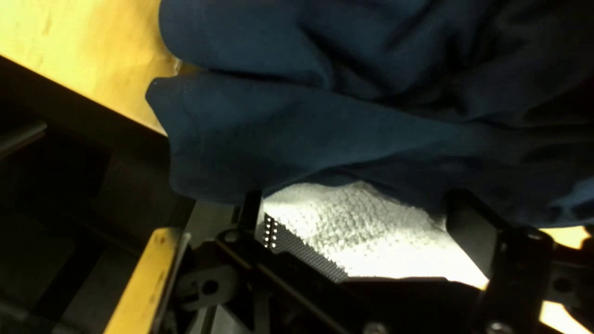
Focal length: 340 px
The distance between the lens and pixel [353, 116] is 14.9 centimetres.
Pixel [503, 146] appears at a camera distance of 15.5 centimetres.
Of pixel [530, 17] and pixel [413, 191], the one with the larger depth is pixel [413, 191].
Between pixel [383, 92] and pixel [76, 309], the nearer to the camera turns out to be pixel [383, 92].
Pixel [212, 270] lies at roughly 10.4 centimetres from the camera.
